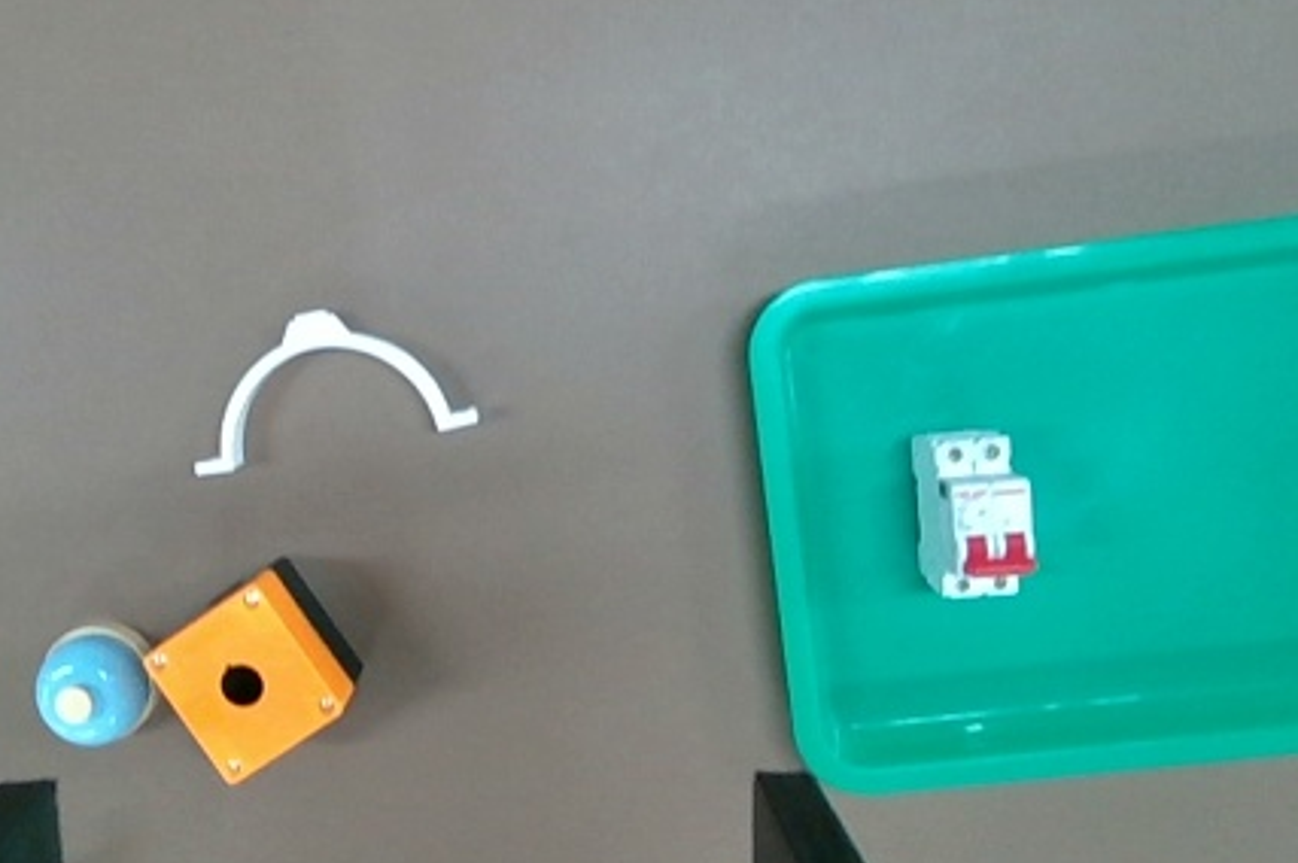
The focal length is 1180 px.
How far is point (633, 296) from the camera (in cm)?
60.9
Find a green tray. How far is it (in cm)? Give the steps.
Pixel: (1217, 402)
Opposite edges: (1092, 244), (1149, 764)
Apparent size = sqrt((1149 - 1092)^2 + (764 - 244)^2) = 523 px
Physical size: about 26.1 cm
Distance = focal length * physical size / apparent size = 1180 * 26.1 / 523 = 58.9 cm
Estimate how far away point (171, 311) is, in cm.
63.0
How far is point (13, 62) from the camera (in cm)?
62.5
